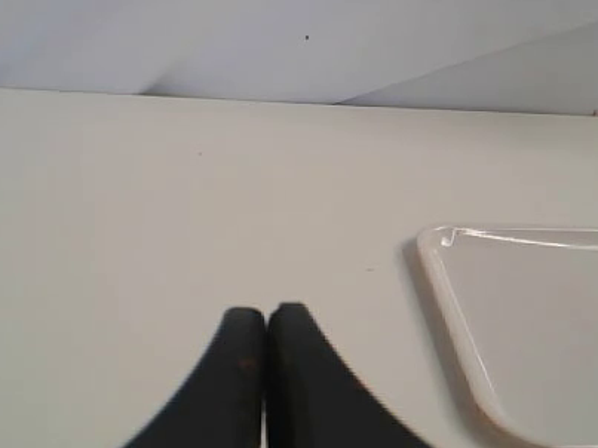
[INFO] farther item, the point at (x=159, y=149) vs the white tray at pixel (x=462, y=316): the point at (x=159, y=149)
[INFO] estimated 3D distance, the point at (x=46, y=239) to the white tray at pixel (x=462, y=316): 10.5 in
[INFO] the point at (x=245, y=17) depth: 25.8 in
[INFO] the point at (x=159, y=149) to the point at (x=288, y=103) dist: 6.2 in
[INFO] point-to-point distance the point at (x=212, y=270)–the point at (x=245, y=17): 11.5 in
[INFO] the point at (x=463, y=340) camera depth: 16.5 in
[INFO] the point at (x=288, y=103) depth (from camera): 27.6 in
[INFO] point-to-point distance the point at (x=156, y=279)–the point at (x=463, y=340): 7.2 in
